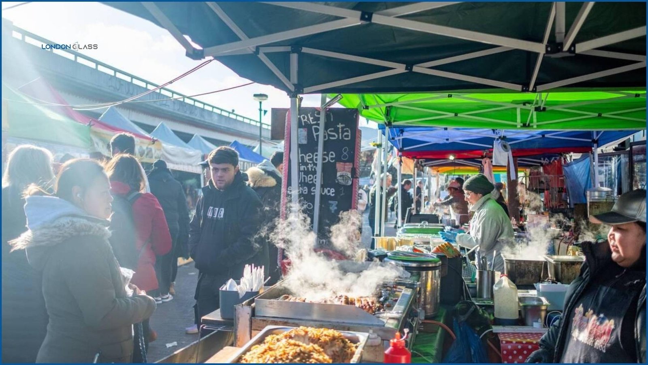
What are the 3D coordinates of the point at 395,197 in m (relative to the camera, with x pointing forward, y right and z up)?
(14.38, 2.41, -0.51)

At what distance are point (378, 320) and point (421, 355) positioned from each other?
0.66 meters

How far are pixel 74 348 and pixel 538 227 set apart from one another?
6848 millimetres

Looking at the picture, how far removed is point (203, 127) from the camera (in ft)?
96.1

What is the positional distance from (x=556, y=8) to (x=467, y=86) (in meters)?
1.39

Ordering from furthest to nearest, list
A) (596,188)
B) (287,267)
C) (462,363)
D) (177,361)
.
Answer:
(596,188)
(287,267)
(462,363)
(177,361)

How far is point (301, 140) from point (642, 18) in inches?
119

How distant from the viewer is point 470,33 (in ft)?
8.15

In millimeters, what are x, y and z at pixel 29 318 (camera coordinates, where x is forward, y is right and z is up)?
(2902, -2015, -927)

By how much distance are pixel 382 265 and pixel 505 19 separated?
73.3 inches

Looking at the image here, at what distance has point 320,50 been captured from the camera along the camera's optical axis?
127 inches

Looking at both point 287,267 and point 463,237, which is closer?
point 287,267

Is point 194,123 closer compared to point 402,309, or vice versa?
point 402,309

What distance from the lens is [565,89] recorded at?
3.55 meters

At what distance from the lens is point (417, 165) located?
547 inches

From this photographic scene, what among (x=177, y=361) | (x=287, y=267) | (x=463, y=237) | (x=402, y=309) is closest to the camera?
(x=177, y=361)

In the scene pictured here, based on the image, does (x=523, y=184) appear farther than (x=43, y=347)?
Yes

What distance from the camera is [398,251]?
3.71 meters

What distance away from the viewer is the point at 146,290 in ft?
13.2

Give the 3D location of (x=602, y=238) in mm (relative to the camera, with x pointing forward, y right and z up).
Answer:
(4984, 3271, -654)

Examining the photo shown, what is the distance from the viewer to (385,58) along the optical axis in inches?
131

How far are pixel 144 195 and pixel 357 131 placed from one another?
217cm

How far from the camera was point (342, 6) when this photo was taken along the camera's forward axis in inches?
92.9
